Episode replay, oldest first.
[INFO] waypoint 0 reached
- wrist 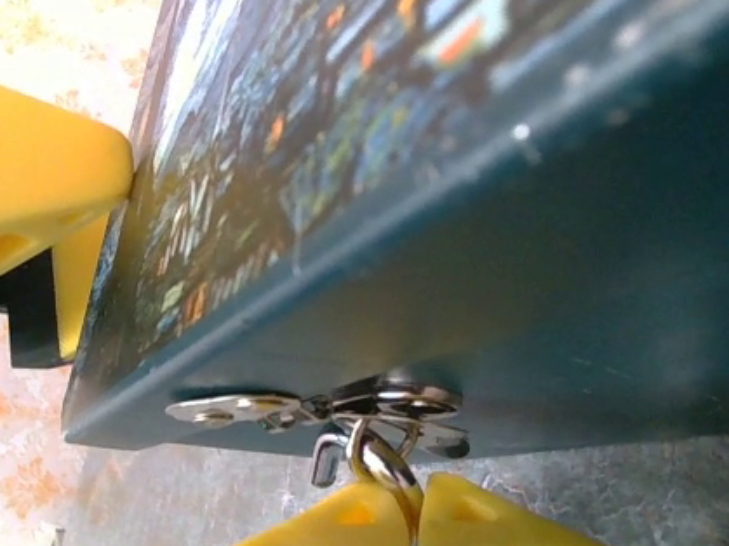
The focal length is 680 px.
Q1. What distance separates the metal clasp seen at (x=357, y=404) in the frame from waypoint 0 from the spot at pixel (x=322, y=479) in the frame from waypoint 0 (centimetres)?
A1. 2.1 centimeters

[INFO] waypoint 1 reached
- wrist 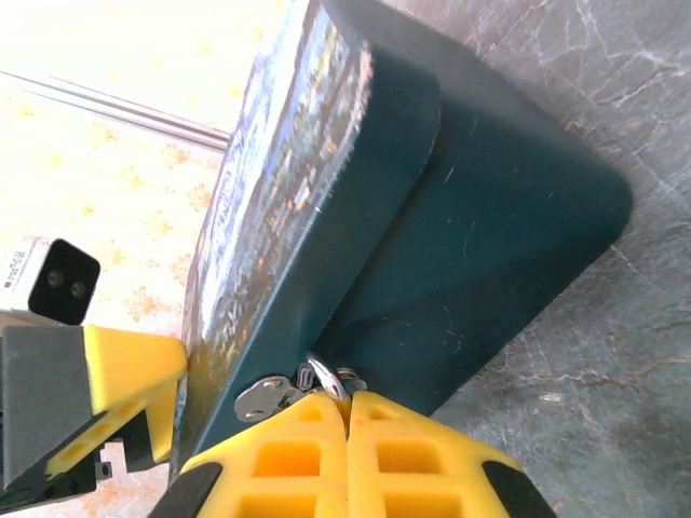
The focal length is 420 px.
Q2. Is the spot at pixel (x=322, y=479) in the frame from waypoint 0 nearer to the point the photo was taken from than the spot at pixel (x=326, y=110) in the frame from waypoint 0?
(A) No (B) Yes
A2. (A) No

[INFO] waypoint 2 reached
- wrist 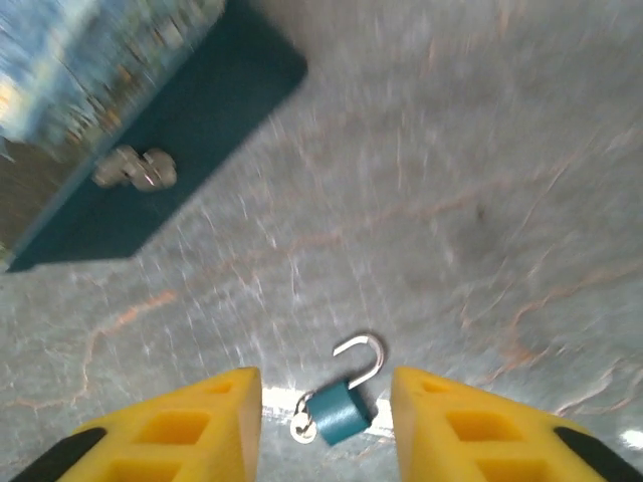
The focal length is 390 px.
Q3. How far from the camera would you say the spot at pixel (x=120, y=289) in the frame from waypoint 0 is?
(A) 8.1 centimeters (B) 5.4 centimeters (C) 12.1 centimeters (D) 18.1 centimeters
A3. (C) 12.1 centimeters

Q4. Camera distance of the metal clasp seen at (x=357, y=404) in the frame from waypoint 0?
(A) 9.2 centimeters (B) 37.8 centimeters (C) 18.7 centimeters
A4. (A) 9.2 centimeters

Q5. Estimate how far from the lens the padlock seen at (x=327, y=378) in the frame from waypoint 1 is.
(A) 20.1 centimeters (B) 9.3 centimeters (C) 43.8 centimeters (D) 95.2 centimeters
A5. (B) 9.3 centimeters

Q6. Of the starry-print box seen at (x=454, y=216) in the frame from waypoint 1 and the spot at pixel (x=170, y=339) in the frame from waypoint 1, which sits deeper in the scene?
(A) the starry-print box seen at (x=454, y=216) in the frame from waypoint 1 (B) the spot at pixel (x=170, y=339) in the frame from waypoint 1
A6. (B) the spot at pixel (x=170, y=339) in the frame from waypoint 1

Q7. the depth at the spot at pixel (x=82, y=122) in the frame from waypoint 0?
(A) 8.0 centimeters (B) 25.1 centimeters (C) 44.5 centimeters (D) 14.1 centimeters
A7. (D) 14.1 centimeters

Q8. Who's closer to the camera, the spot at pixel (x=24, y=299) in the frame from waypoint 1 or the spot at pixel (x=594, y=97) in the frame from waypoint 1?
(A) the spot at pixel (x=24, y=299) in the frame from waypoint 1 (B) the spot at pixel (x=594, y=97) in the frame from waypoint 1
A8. (B) the spot at pixel (x=594, y=97) in the frame from waypoint 1

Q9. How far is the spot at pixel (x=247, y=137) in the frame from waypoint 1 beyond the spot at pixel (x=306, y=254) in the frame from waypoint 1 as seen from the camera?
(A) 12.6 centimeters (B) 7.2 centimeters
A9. (B) 7.2 centimeters

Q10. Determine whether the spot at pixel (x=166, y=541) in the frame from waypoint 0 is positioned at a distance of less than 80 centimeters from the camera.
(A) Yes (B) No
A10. (A) Yes

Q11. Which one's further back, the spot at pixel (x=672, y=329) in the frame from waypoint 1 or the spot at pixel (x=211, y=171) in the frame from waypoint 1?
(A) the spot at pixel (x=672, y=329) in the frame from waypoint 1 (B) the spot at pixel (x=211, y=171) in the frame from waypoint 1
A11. (B) the spot at pixel (x=211, y=171) in the frame from waypoint 1

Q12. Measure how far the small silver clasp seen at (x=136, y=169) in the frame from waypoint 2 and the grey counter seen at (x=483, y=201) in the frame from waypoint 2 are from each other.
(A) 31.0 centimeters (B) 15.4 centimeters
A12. (B) 15.4 centimeters

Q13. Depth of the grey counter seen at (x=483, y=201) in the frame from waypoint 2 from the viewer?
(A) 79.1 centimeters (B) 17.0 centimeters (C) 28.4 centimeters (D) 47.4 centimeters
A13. (B) 17.0 centimeters

